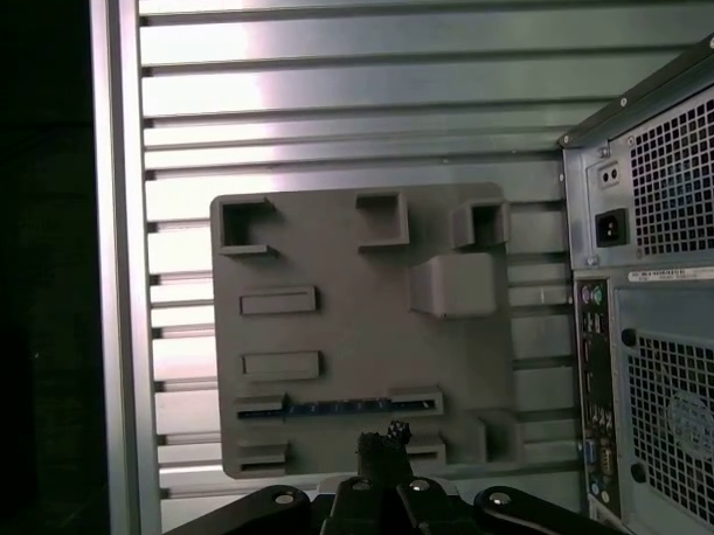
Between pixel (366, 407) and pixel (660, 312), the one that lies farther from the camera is pixel (366, 407).
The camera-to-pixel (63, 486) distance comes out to 44.3 in.
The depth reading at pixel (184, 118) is 13.9 in.
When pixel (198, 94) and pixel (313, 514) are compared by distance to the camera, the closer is pixel (313, 514).
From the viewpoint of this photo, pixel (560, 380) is 13.8 in away.
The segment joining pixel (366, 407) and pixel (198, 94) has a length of 10.5 in.
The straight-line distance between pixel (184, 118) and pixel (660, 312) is 13.5 in.
